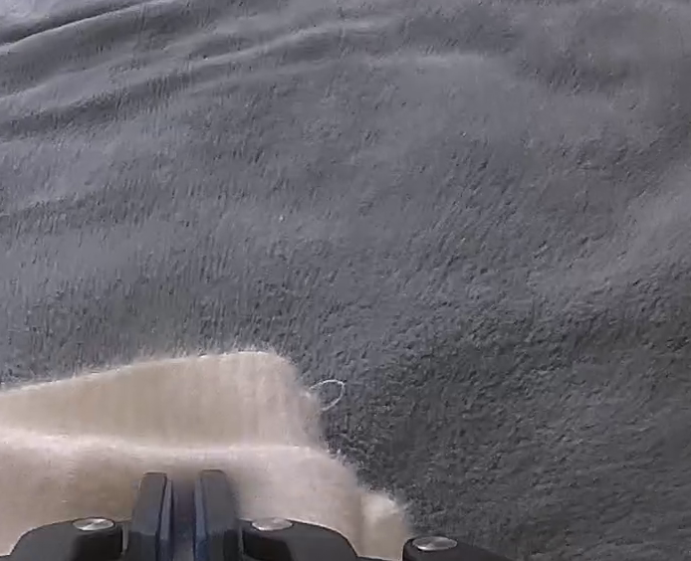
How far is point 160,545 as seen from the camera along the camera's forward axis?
0.106 m

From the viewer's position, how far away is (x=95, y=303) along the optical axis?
0.828 feet

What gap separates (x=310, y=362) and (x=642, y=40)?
0.216 meters

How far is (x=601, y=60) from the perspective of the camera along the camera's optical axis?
30.1 centimetres

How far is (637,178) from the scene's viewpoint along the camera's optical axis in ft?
0.822

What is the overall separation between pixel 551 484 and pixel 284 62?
0.234 metres

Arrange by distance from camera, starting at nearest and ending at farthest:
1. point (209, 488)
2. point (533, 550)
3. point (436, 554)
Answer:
point (436, 554), point (209, 488), point (533, 550)

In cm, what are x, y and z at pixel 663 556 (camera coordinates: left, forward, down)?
(-8.2, 16.4, 6.6)

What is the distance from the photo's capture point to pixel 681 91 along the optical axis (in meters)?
0.279

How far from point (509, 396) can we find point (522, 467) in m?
0.022

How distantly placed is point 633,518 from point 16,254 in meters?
0.247

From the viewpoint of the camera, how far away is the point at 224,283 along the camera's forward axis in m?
0.249

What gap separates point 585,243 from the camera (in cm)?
23.5

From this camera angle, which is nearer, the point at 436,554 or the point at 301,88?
the point at 436,554

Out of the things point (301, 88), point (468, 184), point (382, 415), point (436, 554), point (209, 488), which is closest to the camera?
point (436, 554)

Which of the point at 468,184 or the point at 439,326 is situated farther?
the point at 468,184

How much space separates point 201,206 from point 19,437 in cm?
14.1

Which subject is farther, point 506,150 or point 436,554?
point 506,150

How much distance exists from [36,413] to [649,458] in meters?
0.157

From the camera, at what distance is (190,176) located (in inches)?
11.62

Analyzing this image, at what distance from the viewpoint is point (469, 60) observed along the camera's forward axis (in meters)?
0.315

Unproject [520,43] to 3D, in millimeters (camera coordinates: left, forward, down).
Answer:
(-82, 318, -106)

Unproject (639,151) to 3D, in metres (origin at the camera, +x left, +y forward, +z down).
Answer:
(-0.111, 0.259, -0.048)
